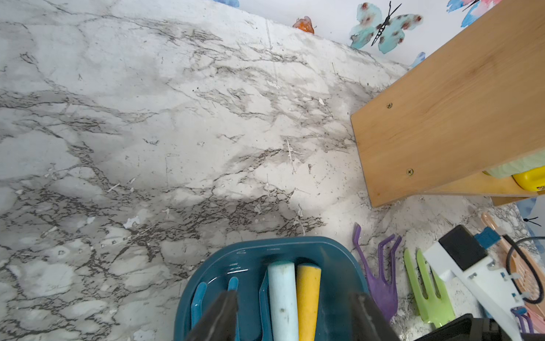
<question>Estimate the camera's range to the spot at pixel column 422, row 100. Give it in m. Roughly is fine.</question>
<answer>0.29</answer>
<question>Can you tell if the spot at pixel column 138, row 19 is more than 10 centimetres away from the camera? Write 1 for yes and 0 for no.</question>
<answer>1</answer>
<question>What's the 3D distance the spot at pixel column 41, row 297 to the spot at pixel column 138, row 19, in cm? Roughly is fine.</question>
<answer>29</answer>
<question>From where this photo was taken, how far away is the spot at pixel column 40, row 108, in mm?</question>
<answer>240</answer>
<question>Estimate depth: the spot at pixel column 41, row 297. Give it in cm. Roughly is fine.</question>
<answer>20</answer>
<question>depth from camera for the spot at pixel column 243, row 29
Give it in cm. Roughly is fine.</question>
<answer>38</answer>
